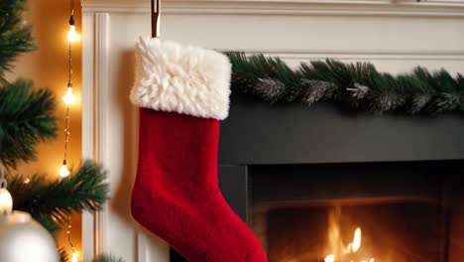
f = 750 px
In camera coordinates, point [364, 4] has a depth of 1.6 m.
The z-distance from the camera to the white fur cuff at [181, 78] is 1.5 m.
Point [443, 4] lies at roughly 1.6 m from the camera.
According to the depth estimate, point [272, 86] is 1.6 m from the camera.
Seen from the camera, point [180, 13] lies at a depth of 1.6 m.
